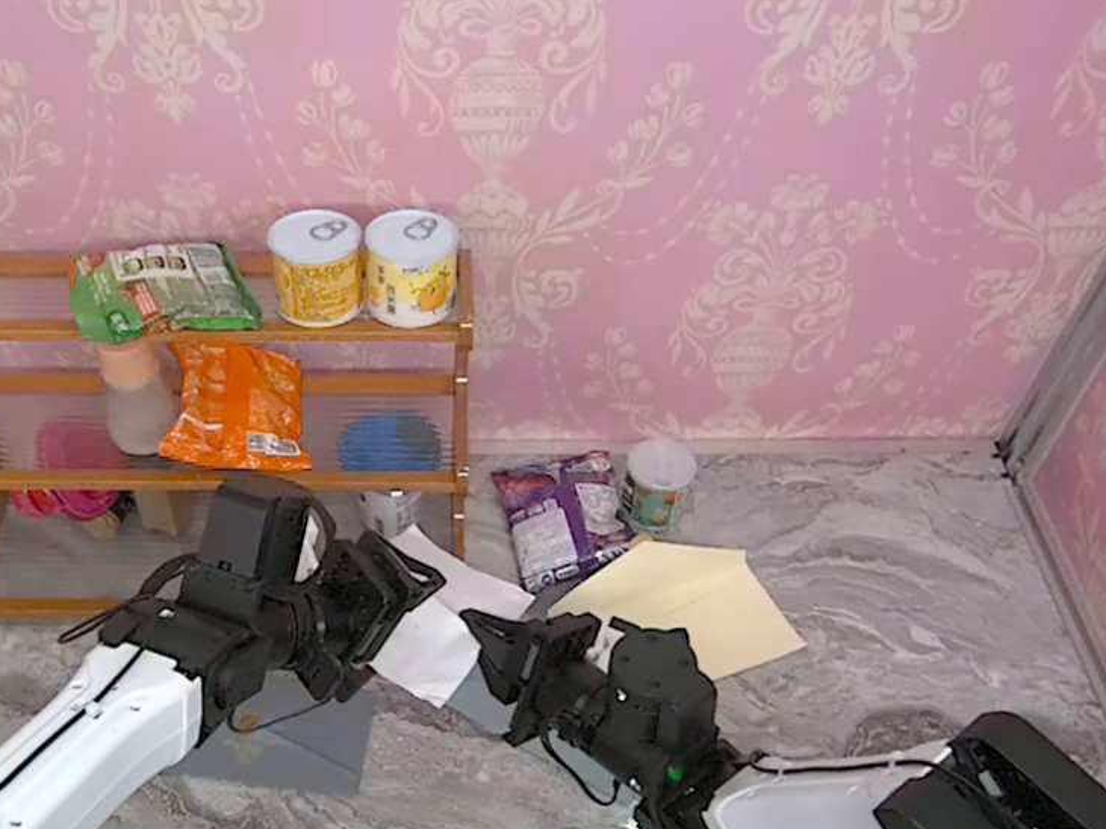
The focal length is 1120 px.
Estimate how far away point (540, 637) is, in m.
0.802
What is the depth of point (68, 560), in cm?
113.8
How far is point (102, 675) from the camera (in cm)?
58.2
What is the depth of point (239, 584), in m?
0.668
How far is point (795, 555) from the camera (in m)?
1.136
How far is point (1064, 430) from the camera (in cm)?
119.9
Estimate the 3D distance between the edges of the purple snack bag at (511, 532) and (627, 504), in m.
0.126
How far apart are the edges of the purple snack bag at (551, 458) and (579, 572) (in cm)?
13.3
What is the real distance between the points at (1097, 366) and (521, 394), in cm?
58.3
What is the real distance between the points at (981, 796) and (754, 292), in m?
0.658
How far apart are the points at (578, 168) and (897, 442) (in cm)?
52.3
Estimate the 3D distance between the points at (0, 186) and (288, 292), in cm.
32.4
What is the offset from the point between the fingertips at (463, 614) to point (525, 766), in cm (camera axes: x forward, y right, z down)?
9.3, 5.8, 13.8
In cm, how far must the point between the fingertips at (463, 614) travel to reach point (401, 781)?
17.9
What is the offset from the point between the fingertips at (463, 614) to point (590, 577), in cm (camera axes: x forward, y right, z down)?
18.8, 12.9, -2.6
